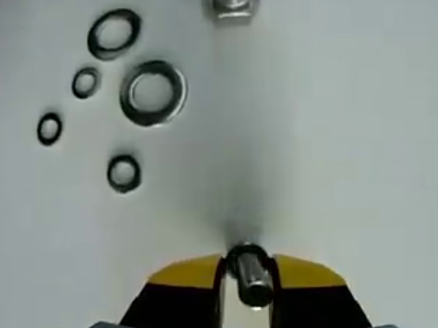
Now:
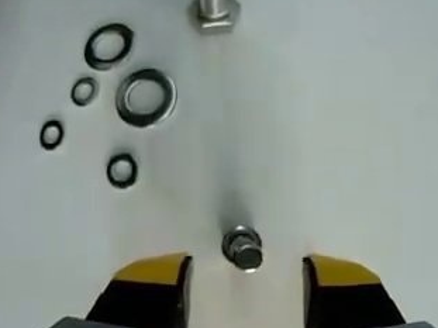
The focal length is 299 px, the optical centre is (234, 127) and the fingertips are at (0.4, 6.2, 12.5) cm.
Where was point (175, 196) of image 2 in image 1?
[179, 203]
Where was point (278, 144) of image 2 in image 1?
[294, 150]
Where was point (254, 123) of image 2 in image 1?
[270, 126]
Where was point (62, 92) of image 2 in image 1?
[62, 82]
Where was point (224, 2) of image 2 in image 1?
out of view
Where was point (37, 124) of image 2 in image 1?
[34, 116]
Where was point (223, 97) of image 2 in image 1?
[237, 96]
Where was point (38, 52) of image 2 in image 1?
[39, 38]
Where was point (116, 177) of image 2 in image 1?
[117, 180]
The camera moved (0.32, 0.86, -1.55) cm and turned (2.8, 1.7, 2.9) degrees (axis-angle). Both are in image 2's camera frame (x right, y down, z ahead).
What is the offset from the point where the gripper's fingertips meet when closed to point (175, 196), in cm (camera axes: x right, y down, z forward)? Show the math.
In image 1: (179, 203)
Lens distortion: small
With the camera's turn undone = (179, 203) rotated by (-2.8, -1.7, -2.9) degrees = (173, 222)
Disparity in y = 222 − 196 = 26 px
Pixels from centre = 222 − 127 = 95 px
Depth = (focal length × move down − pixels from centre × move ahead) / disparity = (299 × 0.86 − 95 × (-1.55)) / 26 = (257.14 − (-147.25)) / 26 = 404.39 / 26 = 15.6 cm
Right of the camera ≈ -3.2 cm
Down from the camera ≈ 3.7 cm
Offset = (right, down, depth) − fingertips = (-3.2, 3.7, 15.6) − (0.4, 6.2, 12.5) = (-3.6, -2.5, 3.1) cm
Would closing now pinch that exact spot? no
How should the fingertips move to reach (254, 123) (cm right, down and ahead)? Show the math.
In image 1: (270, 126)
Lens distortion: small
With the camera's turn undone = (270, 126) rotated by (-2.8, -1.7, -2.9) degrees = (261, 139)
Disparity in y = 139 − 123 = 16 px
Pixels from centre = 139 − 127 = 12 px
Depth = (focal length × move down − pixels from centre × move ahead) / disparity = (299 × 0.86 − 12 × (-1.55)) / 16 = (257.14 − (-18.6)) / 16 = 275.74 / 16 = 17.2 cm
Right of the camera = (x − centre x) × depth / focal length = (254 − 234) × 17.2 / 299 = 1.2 cm
Down from the camera = (y − centre y) × depth / focal length = (123 − 127) × 17.2 / 299 = -0.2 cm
Offset = (right, down, depth) − fingertips = (1.2, -0.2, 17.2) − (0.4, 6.2, 12.5) = (0.8, -6.4, 4.7) cm
Would closing now pinch that exact spot? no
